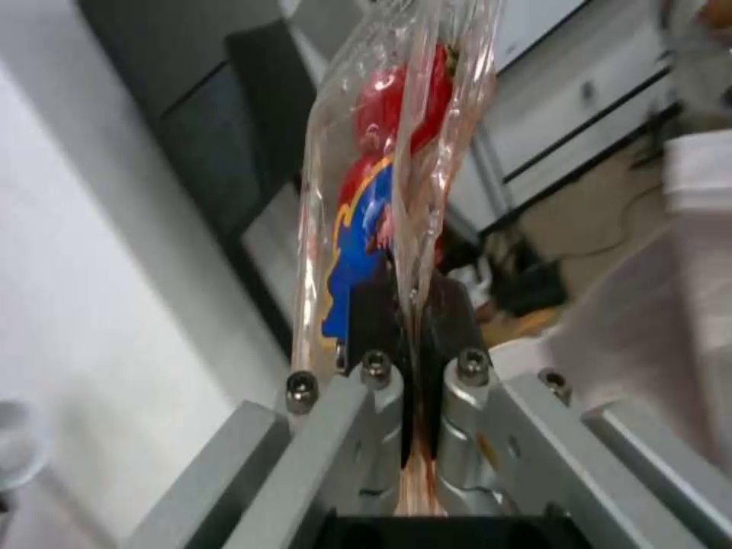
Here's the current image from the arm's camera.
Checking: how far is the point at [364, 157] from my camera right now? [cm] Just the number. 15.1
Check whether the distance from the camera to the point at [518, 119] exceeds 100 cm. Yes.
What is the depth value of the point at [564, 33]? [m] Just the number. 2.452
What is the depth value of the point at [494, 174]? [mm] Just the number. 2778
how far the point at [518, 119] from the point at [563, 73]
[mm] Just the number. 351
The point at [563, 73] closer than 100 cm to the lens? No.
